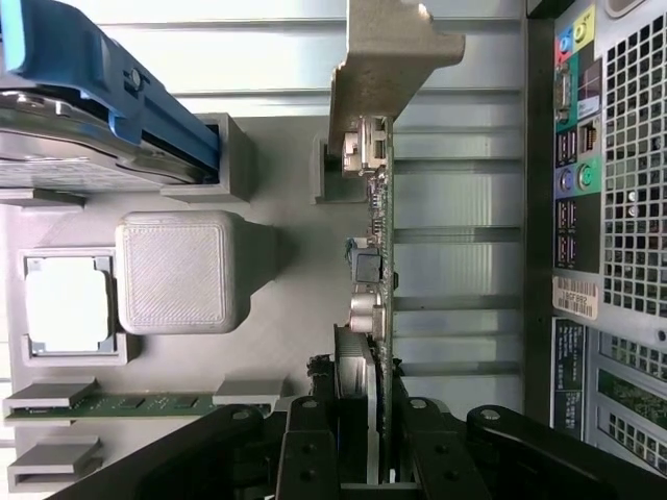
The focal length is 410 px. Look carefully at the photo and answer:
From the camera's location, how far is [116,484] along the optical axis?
0.075 metres

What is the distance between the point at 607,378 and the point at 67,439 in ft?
0.990

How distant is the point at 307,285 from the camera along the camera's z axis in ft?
0.772

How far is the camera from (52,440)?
23.6 cm

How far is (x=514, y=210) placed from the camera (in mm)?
237

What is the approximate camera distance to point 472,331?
0.793 feet

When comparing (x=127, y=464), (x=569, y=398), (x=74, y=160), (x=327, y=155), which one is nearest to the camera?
(x=127, y=464)

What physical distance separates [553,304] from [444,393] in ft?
0.263

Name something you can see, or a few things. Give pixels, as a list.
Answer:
- gpu (373, 261)

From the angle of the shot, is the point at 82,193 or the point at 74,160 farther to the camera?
the point at 82,193

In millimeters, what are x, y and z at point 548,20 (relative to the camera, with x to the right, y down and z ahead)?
(115, -125, 215)

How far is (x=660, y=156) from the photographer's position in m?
0.151

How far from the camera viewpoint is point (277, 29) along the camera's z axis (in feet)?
0.764

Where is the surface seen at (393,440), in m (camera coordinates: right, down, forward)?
(0.017, 0.052, 0.115)

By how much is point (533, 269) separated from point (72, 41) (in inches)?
8.71

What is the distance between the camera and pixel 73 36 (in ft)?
0.265

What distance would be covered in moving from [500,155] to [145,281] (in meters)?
0.209

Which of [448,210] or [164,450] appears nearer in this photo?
[164,450]
